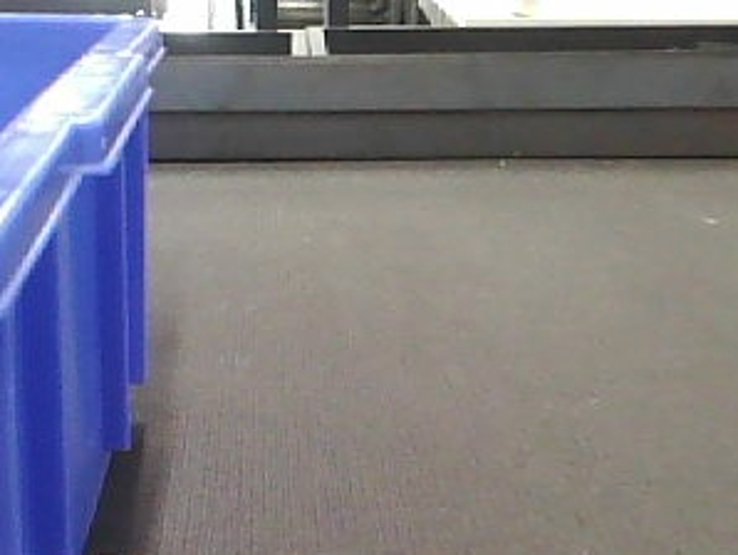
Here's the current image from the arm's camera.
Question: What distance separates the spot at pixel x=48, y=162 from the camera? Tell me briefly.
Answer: The camera is separated from the spot at pixel x=48, y=162 by 273mm.

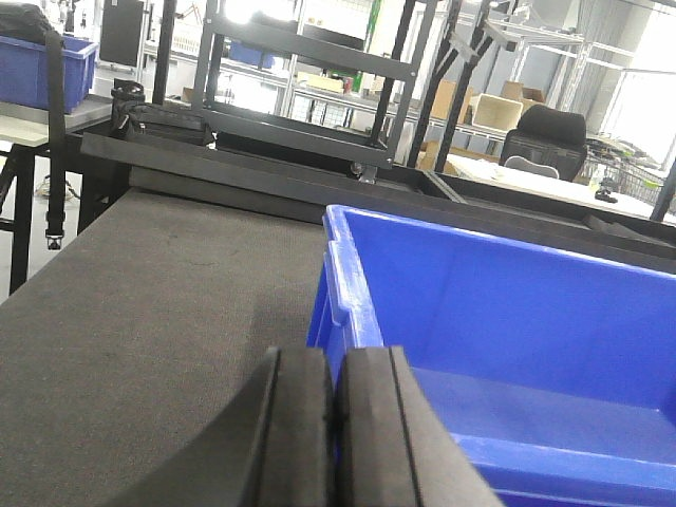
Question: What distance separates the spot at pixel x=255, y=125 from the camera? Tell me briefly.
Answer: The camera is separated from the spot at pixel x=255, y=125 by 1602mm.

